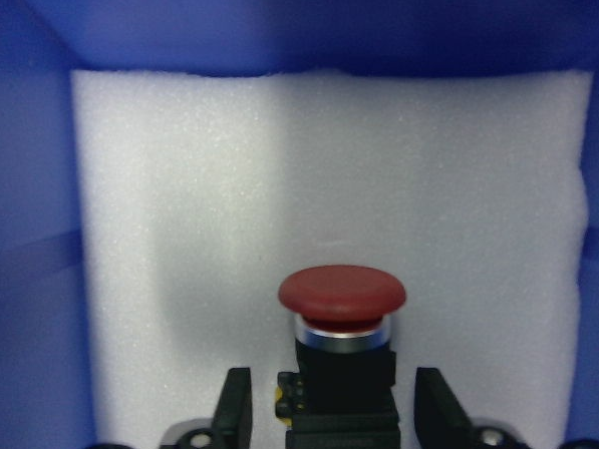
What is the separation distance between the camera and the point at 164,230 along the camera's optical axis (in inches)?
6.28

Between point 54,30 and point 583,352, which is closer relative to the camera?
point 54,30

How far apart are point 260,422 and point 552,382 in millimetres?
111

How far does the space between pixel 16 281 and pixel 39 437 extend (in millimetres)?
48

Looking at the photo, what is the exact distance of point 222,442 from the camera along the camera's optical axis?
10.8cm

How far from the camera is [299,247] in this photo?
0.528 feet

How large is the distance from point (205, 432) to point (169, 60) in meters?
0.112

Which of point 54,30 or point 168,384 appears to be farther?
point 168,384

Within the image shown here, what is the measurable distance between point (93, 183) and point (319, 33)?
89mm

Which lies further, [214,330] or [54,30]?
[214,330]

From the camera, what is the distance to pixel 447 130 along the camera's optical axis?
15.5 cm

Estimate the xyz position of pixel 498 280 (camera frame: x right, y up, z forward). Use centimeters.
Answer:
(6.9, -1.9, 16.1)

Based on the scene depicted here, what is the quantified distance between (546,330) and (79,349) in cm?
16.2

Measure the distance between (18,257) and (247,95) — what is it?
0.083 m

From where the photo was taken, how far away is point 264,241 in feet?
0.527

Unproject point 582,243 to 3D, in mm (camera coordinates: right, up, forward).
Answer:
(97, -6, 159)

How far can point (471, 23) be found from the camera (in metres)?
0.135

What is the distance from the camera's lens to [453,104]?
0.505 feet

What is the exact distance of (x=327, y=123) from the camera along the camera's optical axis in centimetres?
15.5

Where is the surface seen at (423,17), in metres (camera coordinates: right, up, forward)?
(0.035, 0.059, 0.132)

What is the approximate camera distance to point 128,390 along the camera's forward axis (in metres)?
0.167
